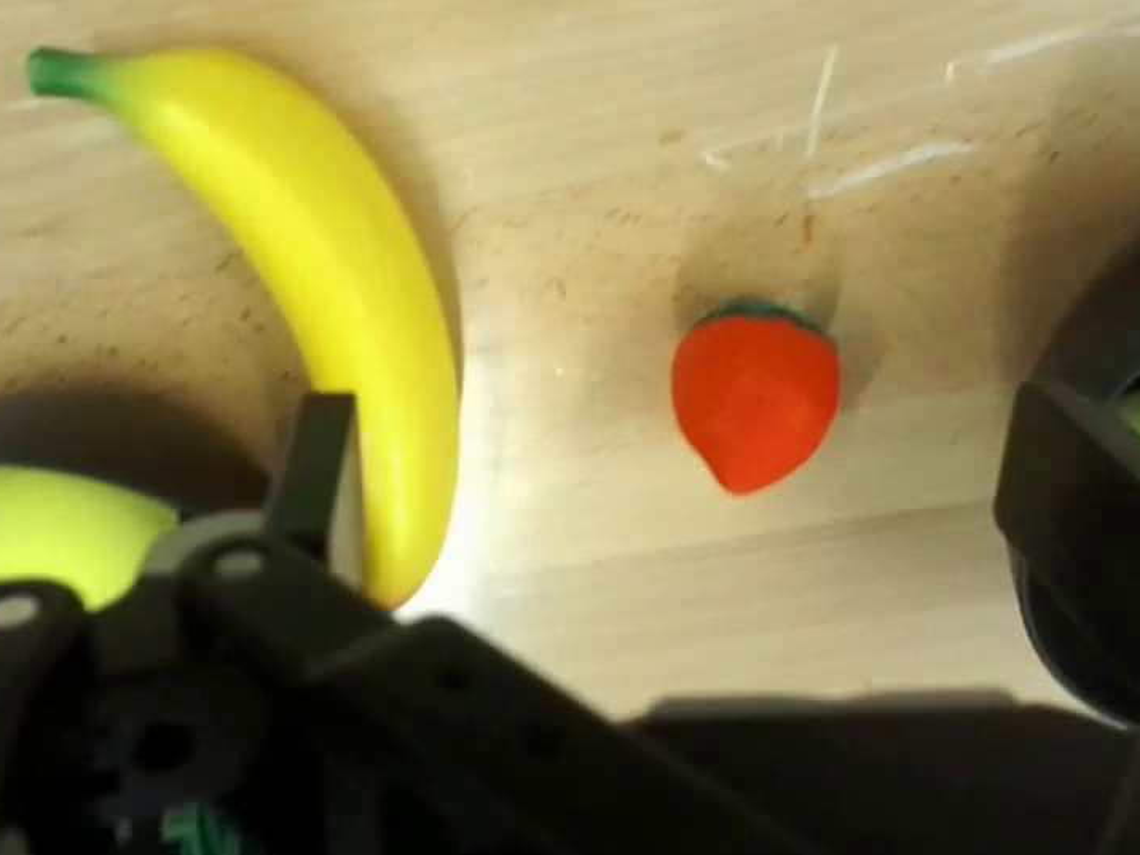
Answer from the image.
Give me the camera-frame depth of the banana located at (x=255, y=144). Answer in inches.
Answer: 10 in
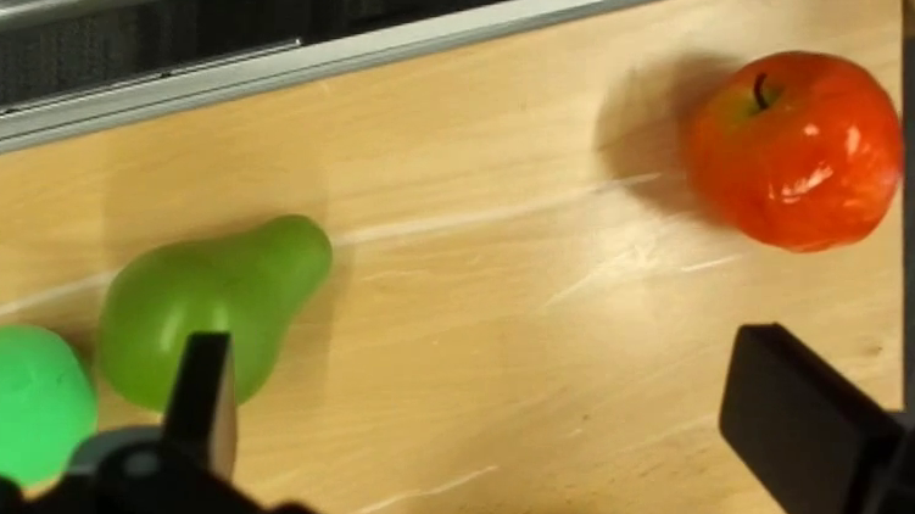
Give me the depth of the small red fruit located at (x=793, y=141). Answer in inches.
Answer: 13 in
